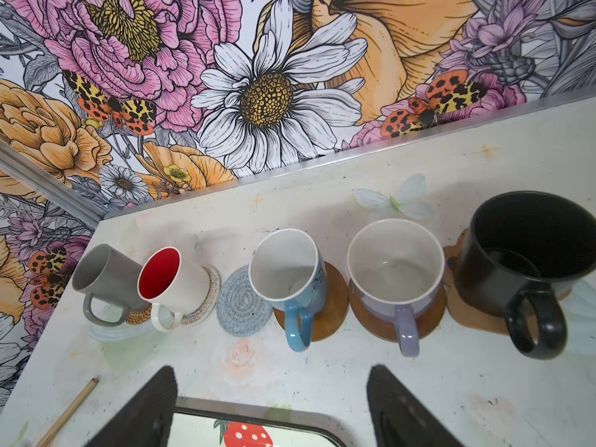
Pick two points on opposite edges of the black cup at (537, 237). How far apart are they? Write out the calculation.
Physical size: about 11.5 cm
Edge pixels: (503, 317), (557, 195)
Size in pixels = sqrt((557 - 503)^2 + (317 - 195)^2) = 133 px
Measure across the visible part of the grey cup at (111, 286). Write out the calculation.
Physical size: about 13.1 cm
Edge pixels: (95, 247), (125, 319)
Size in pixels = sqrt((125 - 95)^2 + (319 - 247)^2) = 78 px
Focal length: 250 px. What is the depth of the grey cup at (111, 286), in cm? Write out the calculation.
Depth = focal length * physical size / size in pixels = 250 * 13.1 / 78 = 42.0 cm
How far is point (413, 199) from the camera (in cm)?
37.7
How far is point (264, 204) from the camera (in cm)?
49.8
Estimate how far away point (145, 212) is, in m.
0.663
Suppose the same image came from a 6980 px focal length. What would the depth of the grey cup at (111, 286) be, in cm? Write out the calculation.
Depth = focal length * physical size / size in pixels = 6980 * 13.1 / 78 = 1172.3 cm
